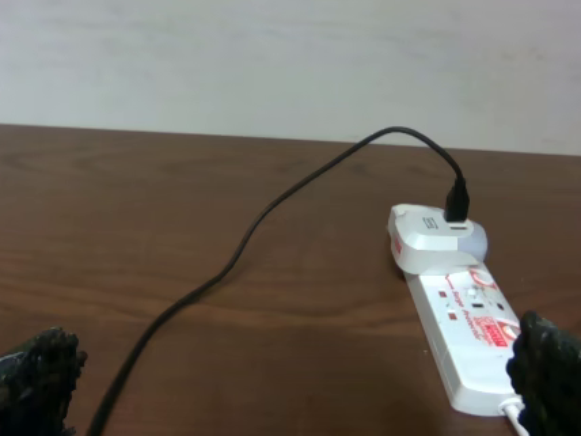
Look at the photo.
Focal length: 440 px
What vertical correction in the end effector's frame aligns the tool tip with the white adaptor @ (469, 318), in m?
Down: 0.128 metres
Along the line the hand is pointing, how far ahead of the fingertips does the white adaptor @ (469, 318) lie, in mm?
173 millimetres
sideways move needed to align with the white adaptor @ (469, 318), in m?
Right: 0.128 metres
